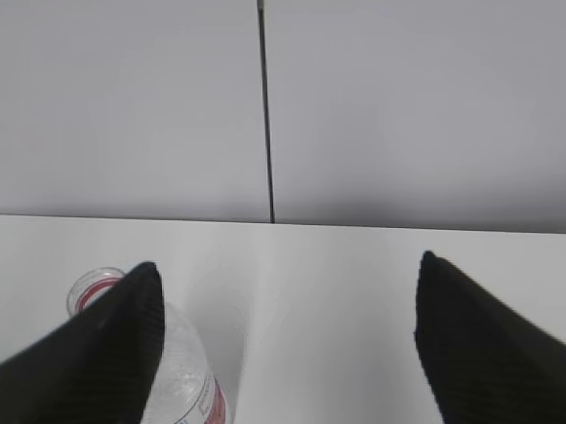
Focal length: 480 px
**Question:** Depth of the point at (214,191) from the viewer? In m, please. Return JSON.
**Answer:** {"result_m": 0.496}

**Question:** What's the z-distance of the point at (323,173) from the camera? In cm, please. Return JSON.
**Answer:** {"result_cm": 47.0}

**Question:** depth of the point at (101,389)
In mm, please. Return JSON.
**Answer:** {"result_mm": 87}

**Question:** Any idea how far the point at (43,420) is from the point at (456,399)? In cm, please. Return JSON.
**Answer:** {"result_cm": 7.5}

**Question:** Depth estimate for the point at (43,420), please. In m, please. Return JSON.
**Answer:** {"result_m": 0.067}

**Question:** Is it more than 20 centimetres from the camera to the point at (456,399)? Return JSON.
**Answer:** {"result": false}

